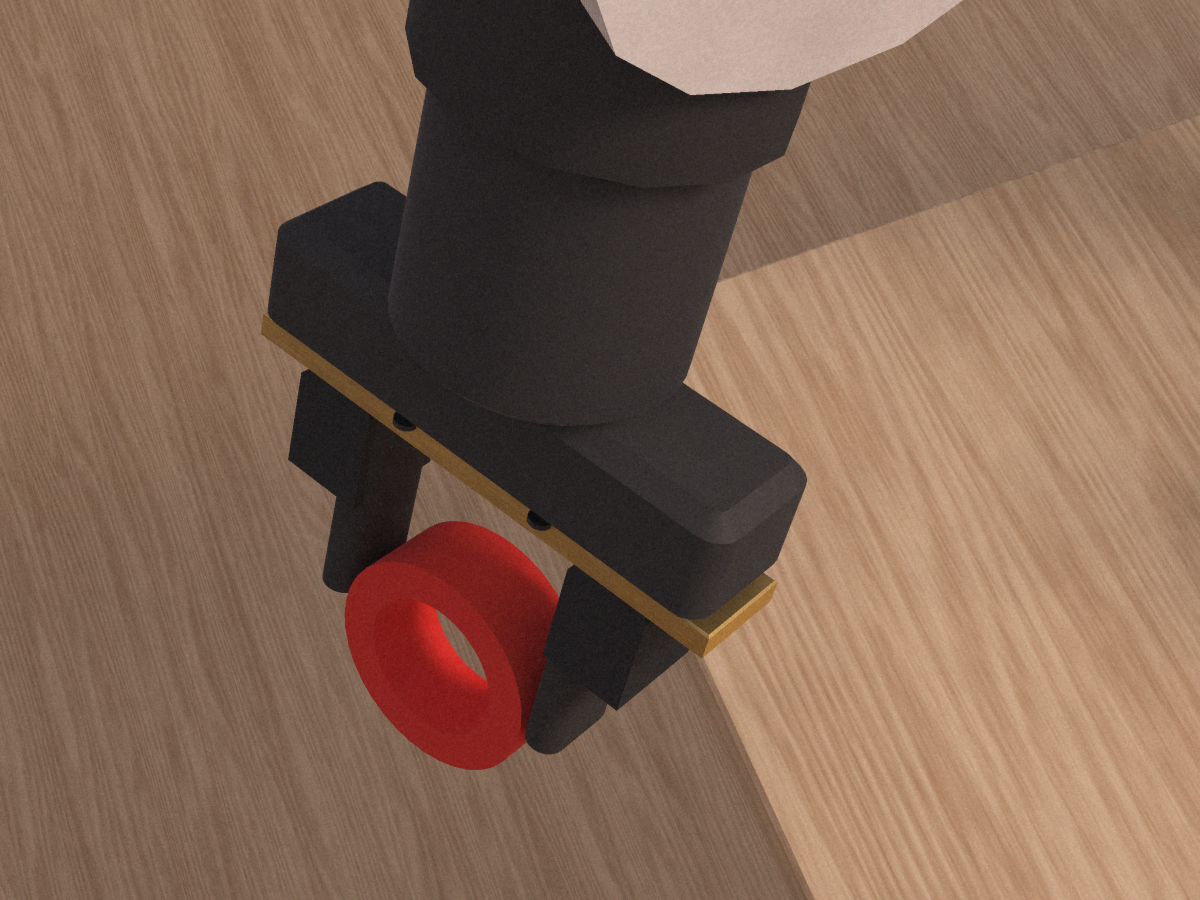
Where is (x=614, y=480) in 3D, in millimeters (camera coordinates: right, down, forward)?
(2, 5, 333)

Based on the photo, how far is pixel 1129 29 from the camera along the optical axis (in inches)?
73.32

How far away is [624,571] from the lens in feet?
1.118

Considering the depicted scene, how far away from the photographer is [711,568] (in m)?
0.329

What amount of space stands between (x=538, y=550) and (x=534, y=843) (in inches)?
9.81

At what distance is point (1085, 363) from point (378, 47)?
4.029 feet

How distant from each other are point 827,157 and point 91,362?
692 mm

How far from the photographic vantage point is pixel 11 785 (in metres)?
1.516

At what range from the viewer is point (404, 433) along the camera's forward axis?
0.370 metres

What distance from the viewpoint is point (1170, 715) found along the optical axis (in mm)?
689

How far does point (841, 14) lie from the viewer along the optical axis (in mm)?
277

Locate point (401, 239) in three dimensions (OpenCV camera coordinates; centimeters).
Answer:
(-3.4, -3.6, 33.3)

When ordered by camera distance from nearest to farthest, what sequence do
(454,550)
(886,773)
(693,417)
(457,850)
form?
(693,417)
(454,550)
(886,773)
(457,850)

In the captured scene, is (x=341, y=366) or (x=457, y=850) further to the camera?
(x=457, y=850)

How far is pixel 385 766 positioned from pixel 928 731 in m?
0.892

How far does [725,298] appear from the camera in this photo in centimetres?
77.5

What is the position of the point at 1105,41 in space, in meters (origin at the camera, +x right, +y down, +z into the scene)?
(0.485, -0.392, 1.856)

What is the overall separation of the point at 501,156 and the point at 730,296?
48.1 centimetres

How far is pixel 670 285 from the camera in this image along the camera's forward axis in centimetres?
31.6

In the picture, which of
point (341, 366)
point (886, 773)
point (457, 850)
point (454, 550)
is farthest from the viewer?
point (457, 850)

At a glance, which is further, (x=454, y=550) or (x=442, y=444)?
(x=454, y=550)

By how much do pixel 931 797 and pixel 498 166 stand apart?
0.431m

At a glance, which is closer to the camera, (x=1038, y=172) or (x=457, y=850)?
(x=1038, y=172)
